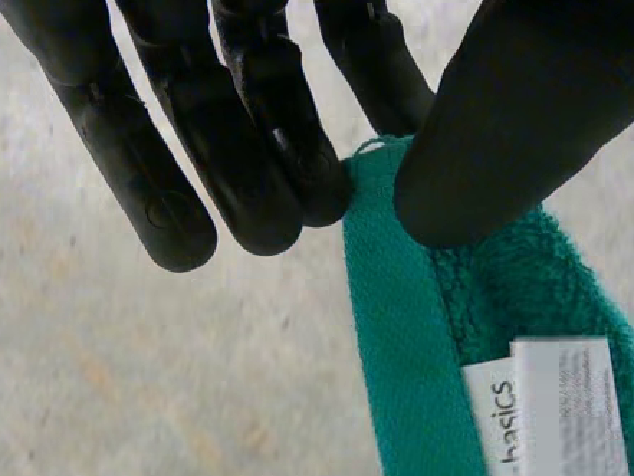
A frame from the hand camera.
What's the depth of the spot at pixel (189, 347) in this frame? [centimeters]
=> 66.6 centimeters.
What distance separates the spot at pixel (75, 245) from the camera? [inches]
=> Looks like 26.7 inches.
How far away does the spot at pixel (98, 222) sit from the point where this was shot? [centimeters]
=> Close to 68.4 centimeters.
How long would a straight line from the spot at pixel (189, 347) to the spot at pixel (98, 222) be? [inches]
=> They're about 7.3 inches apart.
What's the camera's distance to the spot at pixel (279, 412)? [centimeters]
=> Roughly 65.6 centimeters.
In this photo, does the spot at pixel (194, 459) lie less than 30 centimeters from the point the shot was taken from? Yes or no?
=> No.
